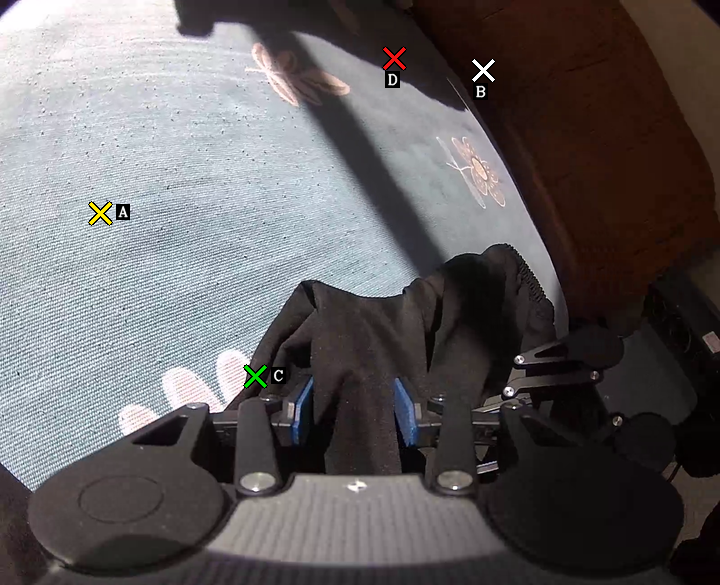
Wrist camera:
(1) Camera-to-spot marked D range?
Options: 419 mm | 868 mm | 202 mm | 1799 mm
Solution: 419 mm
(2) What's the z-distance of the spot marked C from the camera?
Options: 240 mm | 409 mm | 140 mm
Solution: 140 mm
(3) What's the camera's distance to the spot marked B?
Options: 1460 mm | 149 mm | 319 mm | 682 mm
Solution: 682 mm
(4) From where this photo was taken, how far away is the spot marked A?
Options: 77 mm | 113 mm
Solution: 113 mm
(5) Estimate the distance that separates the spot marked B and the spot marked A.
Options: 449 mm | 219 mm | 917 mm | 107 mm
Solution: 917 mm
